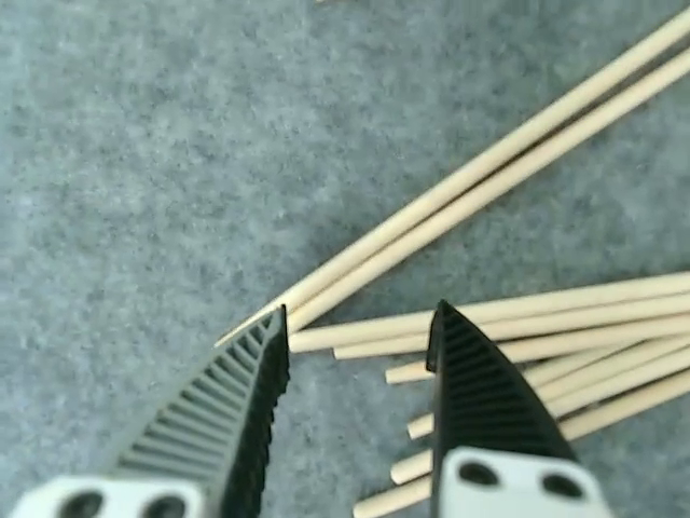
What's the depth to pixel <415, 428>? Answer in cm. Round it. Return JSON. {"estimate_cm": 15}
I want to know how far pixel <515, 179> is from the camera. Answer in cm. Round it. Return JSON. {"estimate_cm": 14}
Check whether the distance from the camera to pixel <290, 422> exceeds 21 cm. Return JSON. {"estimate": false}
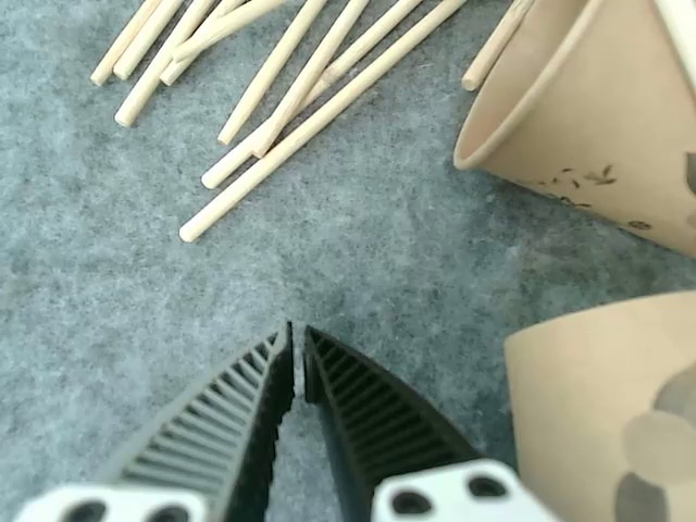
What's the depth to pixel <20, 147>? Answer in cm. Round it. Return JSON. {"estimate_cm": 16}
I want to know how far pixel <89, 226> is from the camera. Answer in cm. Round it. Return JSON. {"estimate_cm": 15}
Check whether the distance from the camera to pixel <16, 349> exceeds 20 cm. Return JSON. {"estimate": false}
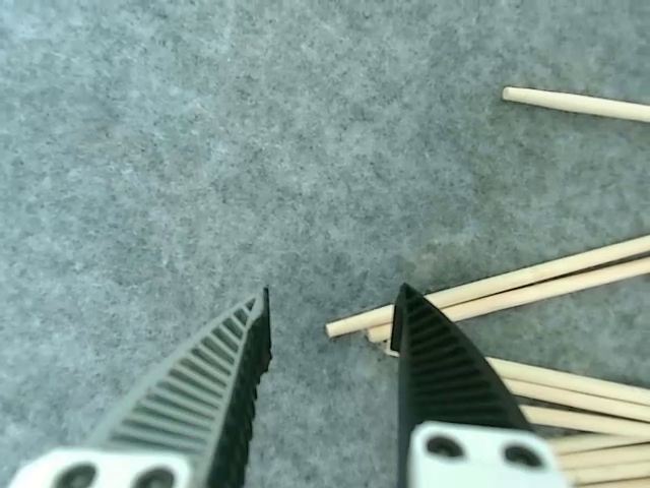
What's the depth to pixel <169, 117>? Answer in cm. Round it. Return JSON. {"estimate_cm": 14}
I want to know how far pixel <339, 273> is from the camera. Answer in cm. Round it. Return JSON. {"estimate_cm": 15}
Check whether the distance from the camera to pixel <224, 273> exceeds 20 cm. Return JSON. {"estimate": false}
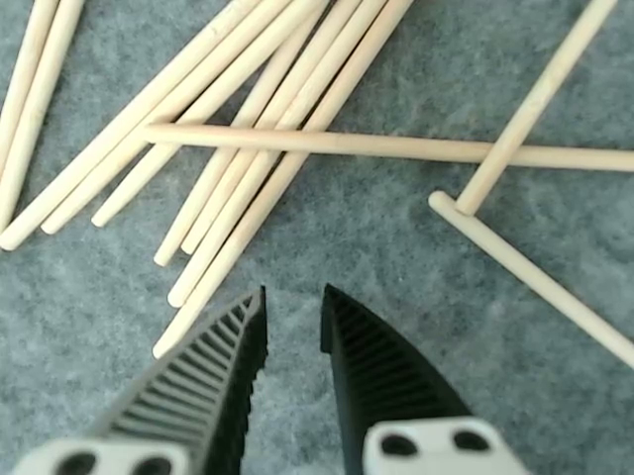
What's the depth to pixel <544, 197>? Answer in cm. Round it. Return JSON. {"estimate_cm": 13}
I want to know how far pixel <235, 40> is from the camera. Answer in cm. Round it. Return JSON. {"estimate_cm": 12}
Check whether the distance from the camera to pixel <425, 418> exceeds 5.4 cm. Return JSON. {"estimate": true}
